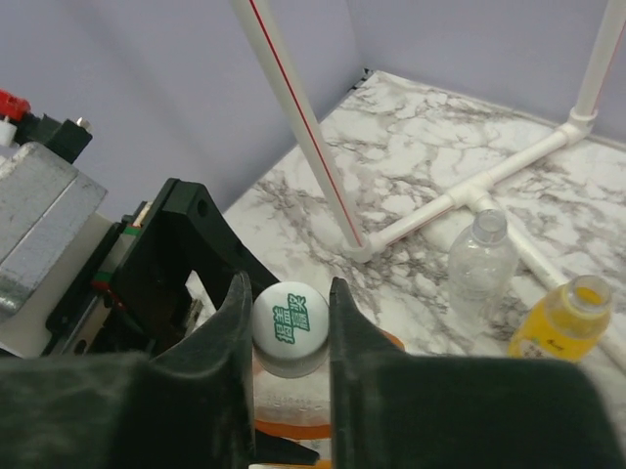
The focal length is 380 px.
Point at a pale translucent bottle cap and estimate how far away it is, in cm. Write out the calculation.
Location: (490, 222)
Edge pixels: (489, 209), (489, 243)
Size in pixels = 243 − 209 = 34 px
Actual size ≈ 3.0 cm
Depth = focal length × actual size / size in pixels = 380 × 3.0 / 34 = 33.5 cm
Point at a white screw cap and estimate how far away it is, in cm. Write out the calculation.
Location: (290, 312)
Edge pixels: (290, 281), (290, 377)
Size in pixels = 377 − 281 = 96 px
Actual size ≈ 3.2 cm
Depth = focal length × actual size / size in pixels = 380 × 3.2 / 96 = 12.7 cm
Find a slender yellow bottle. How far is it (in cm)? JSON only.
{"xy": [563, 326], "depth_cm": 29.5}
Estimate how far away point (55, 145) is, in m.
0.11
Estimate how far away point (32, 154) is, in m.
0.10
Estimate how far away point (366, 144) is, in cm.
71.3
